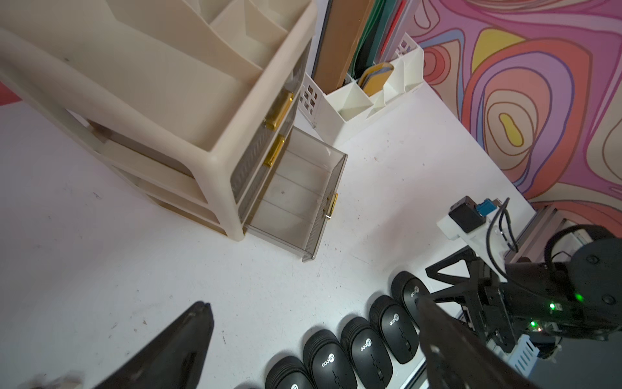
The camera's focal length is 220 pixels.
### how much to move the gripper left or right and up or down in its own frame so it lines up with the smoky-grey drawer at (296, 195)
left 2.9 centimetres, down 10.6 centimetres

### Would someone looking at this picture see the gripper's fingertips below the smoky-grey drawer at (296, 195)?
yes

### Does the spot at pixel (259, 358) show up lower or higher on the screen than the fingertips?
lower

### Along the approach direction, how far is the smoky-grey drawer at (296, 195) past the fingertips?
roughly 30.5 centimetres

